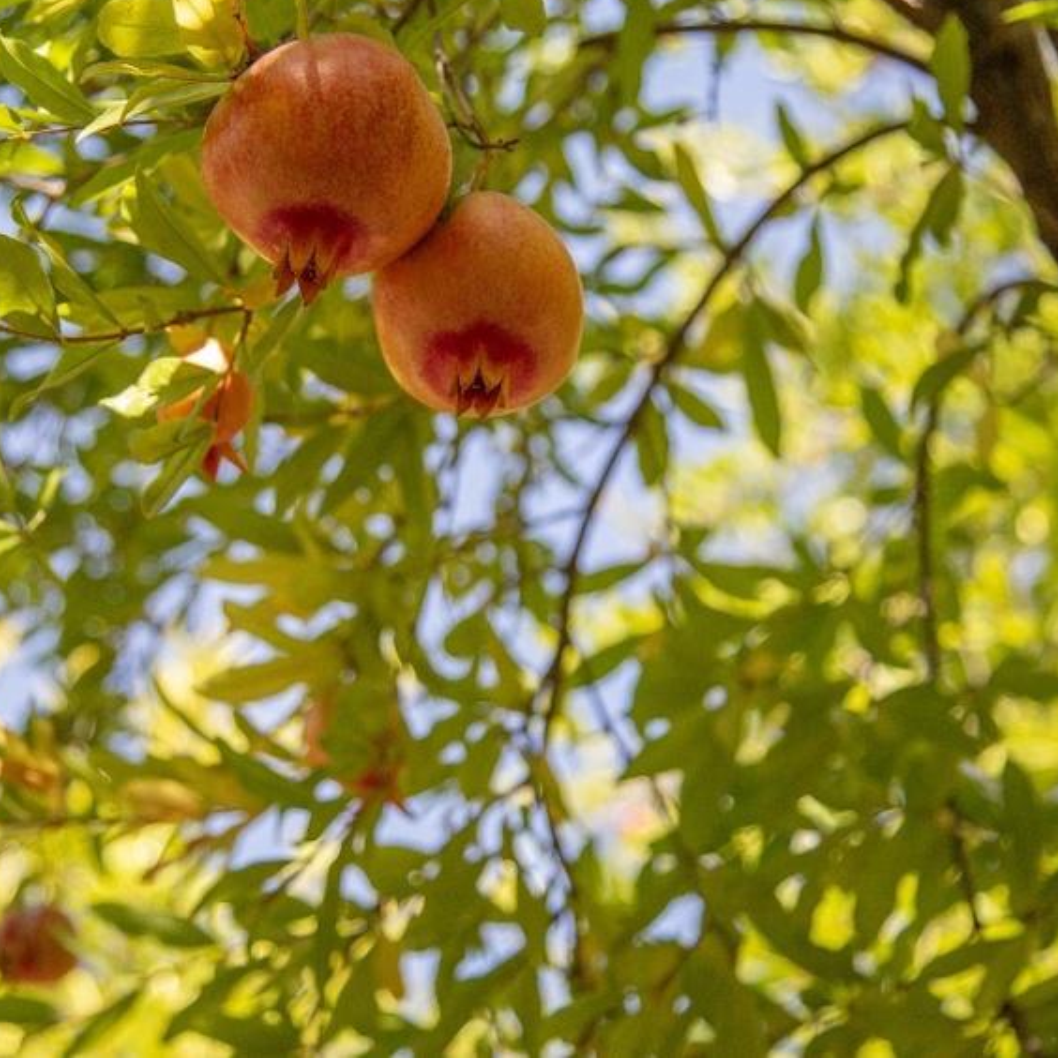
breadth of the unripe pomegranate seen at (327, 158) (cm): 8.8
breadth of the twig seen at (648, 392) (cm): 0.5
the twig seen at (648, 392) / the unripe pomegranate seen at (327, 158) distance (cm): 40.6
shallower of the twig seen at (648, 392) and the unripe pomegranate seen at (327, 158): unripe pomegranate
